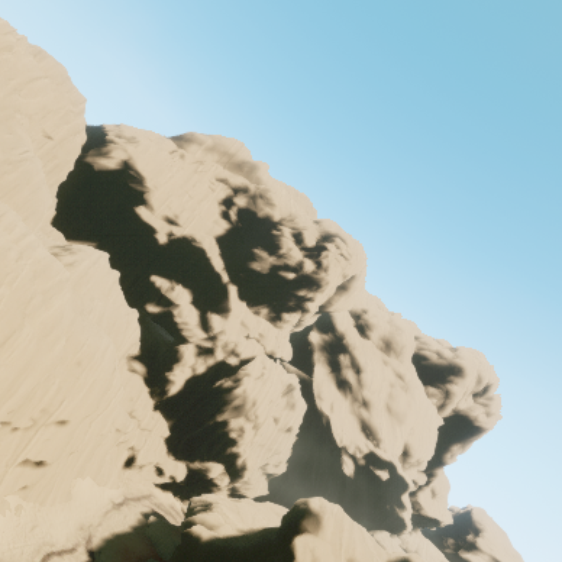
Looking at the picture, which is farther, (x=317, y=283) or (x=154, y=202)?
(x=317, y=283)

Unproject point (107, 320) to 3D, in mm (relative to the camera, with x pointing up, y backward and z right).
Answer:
(-3377, -45391, -15800)

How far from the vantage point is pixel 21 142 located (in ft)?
125

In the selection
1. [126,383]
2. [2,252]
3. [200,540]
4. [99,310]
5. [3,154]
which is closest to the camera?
[2,252]

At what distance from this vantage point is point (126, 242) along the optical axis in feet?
185

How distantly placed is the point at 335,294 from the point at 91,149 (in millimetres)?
37482

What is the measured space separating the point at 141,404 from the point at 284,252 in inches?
950

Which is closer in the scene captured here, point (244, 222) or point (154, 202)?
point (154, 202)

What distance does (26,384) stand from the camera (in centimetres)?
2722

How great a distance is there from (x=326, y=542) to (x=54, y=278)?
23.4 m

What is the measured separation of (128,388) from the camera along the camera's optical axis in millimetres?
48689

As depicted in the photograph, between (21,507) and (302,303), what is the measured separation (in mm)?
36850

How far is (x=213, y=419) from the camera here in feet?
176

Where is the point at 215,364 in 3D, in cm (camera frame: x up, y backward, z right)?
(-885, -5350, -698)

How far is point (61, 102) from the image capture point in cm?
4947

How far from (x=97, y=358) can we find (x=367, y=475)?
4488cm

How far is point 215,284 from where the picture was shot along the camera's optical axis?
57756 mm

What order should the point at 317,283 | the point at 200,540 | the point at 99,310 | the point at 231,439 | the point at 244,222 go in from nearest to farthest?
1. the point at 200,540
2. the point at 99,310
3. the point at 231,439
4. the point at 317,283
5. the point at 244,222

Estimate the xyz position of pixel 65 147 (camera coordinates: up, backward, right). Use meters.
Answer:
(14.59, -50.46, -22.74)

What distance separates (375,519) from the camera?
64.5m

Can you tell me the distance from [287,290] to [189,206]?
16.7 meters

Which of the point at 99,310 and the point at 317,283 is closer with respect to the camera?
the point at 99,310

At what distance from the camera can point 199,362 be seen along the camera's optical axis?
2072 inches
